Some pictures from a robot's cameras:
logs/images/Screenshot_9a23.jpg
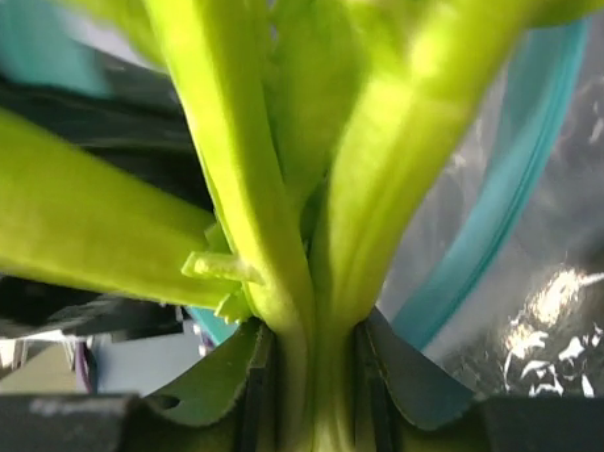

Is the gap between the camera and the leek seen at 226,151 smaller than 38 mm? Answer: No
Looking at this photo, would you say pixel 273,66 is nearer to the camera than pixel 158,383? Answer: Yes
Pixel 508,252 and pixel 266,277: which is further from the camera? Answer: Pixel 508,252
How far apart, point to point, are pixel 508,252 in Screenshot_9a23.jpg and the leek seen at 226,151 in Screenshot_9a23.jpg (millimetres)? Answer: 220 mm
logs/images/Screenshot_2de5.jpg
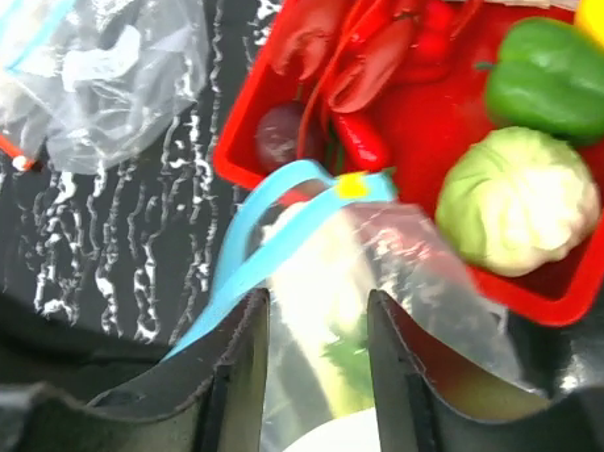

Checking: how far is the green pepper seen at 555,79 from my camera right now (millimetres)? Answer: 321 mm
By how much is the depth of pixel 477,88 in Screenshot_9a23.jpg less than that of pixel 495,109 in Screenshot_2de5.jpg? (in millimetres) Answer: 255 mm
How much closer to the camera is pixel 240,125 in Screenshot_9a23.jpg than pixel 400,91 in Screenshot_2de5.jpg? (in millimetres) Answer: 343 mm
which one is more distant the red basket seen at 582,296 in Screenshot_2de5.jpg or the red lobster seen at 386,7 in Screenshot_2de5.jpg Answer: The red lobster
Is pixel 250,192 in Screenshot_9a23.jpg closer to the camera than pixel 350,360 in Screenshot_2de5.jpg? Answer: Yes
